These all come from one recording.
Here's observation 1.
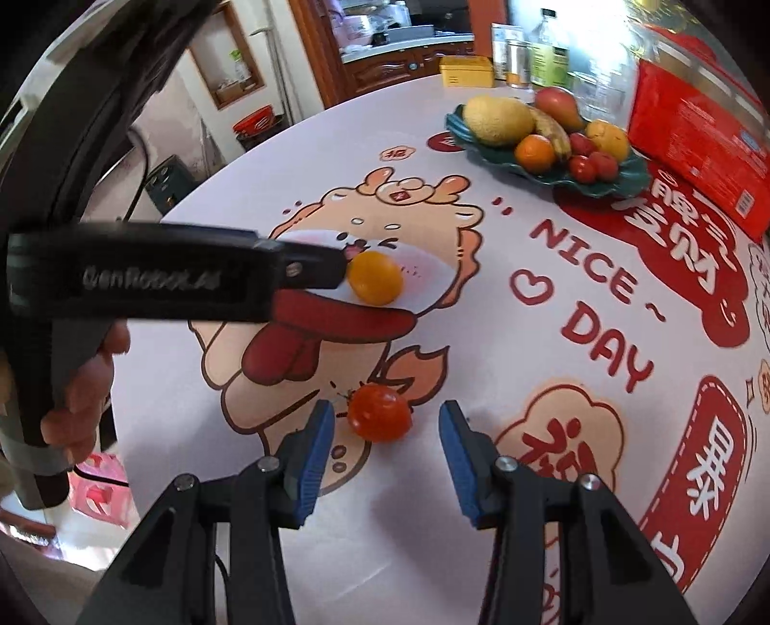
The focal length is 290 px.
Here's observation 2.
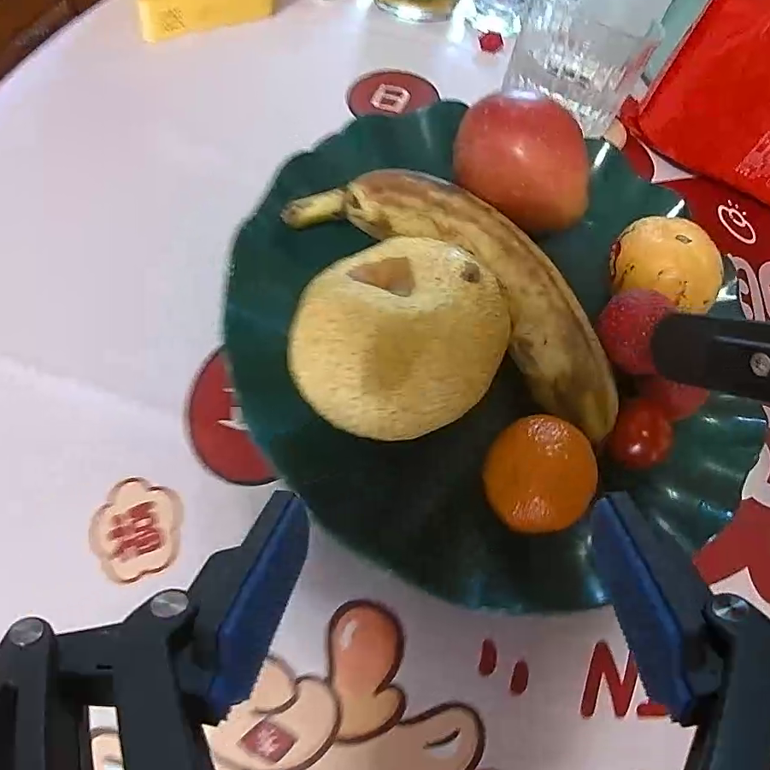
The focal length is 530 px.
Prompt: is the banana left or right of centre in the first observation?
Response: right

